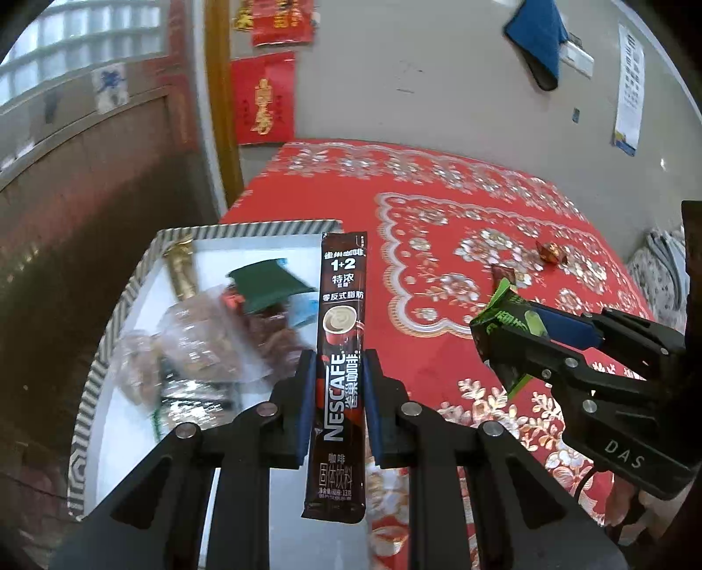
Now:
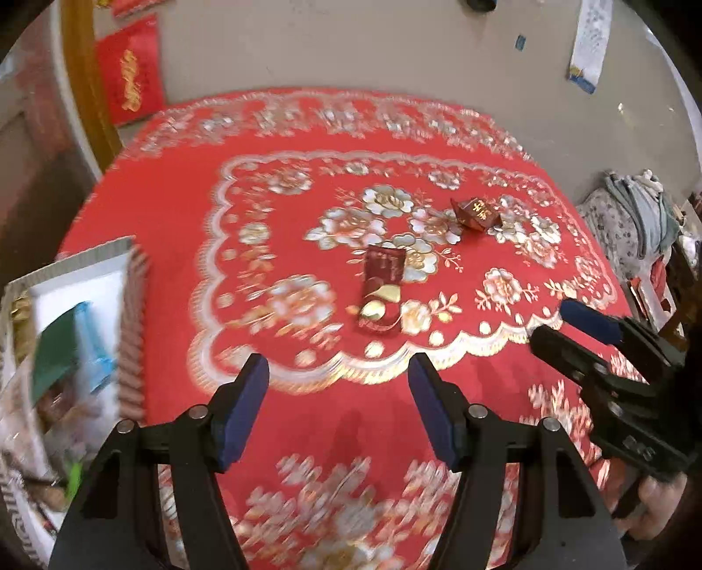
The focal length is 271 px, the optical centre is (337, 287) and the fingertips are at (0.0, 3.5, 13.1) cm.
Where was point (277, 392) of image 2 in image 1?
[456, 336]
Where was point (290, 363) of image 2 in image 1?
[460, 321]
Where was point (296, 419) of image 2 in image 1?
[468, 355]
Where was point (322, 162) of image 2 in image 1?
[449, 207]
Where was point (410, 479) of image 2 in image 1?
[534, 403]
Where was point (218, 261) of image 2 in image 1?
[398, 256]
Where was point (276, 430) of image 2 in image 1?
[456, 360]
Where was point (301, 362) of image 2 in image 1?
[466, 321]
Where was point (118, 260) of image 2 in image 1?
[315, 237]
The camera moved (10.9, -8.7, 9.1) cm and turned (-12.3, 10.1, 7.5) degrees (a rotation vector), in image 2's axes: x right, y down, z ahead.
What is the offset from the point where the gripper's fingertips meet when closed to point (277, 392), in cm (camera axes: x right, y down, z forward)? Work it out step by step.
Match in image 1: (456, 336)
Lens distortion: small
With the camera's turn undone = (456, 336) rotated by (12.3, -10.1, -7.5) degrees = (403, 264)
Disparity in y = 264 - 392 = -128 px
Pixels from centre = 264 - 287 = -23 px
Depth = (focal length · move down - pixels from centre · move ahead) / disparity = (271 · (-8.7) - (-23) · 9.1) / (-128) = (-2357.7 - (-209.3)) / (-128) = -2148.4 / (-128) = 16.8 cm
Right of the camera ≈ -4.0 cm
Down from the camera ≈ 7.0 cm
From the fingertips = (right, down, depth) - fingertips = (-4.0, 7.0, 16.8) - (0.0, 3.5, 13.1) = (-4.0, 3.5, 3.7) cm
Would the fingertips close on that exact spot? no
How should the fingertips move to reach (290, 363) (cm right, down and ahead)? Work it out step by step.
Match in image 1: (460, 321)
Lens distortion: too large to triangulate
Depth ≈ 17.7 cm
Right of the camera ≈ -3.2 cm
Down from the camera ≈ 5.2 cm
From the fingertips = (right, down, depth) - fingertips = (-3.2, 5.2, 17.7) - (0.0, 3.5, 13.1) = (-3.2, 1.7, 4.6) cm
Would the fingertips close on that exact spot? no
